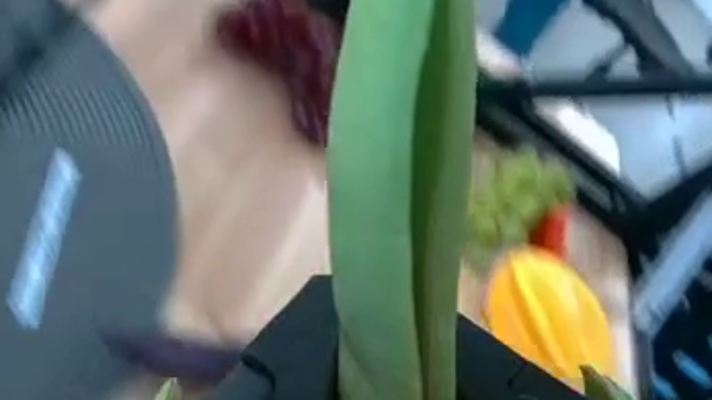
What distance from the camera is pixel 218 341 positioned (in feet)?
1.126

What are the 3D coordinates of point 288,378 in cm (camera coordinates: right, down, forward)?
(-0.7, 1.9, 7.0)

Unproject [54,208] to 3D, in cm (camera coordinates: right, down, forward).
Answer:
(-15.5, 0.4, 33.0)

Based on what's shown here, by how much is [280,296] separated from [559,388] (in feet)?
1.058

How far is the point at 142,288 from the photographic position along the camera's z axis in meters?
0.334

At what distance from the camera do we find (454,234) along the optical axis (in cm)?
7.5

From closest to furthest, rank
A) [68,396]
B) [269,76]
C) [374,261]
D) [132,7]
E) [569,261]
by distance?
1. [374,261]
2. [68,396]
3. [132,7]
4. [269,76]
5. [569,261]

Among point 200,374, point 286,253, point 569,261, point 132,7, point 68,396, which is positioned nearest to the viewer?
point 68,396

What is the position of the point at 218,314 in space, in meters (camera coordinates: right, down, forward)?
(-0.074, 0.062, 0.354)

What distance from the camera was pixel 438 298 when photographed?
0.072 meters

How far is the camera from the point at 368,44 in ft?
0.214

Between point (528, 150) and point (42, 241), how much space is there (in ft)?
1.462

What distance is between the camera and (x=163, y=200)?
372 millimetres

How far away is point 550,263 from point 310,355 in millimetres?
405

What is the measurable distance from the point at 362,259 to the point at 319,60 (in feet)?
1.401

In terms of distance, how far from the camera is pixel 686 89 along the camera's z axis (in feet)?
1.838

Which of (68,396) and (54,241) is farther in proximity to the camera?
(54,241)

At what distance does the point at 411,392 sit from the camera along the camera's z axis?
0.069 meters

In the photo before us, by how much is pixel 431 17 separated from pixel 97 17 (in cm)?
41.3

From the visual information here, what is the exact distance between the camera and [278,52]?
1.597ft

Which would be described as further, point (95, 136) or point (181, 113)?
point (181, 113)

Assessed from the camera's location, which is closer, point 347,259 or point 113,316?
point 347,259

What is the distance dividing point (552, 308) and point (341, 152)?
1.309 feet
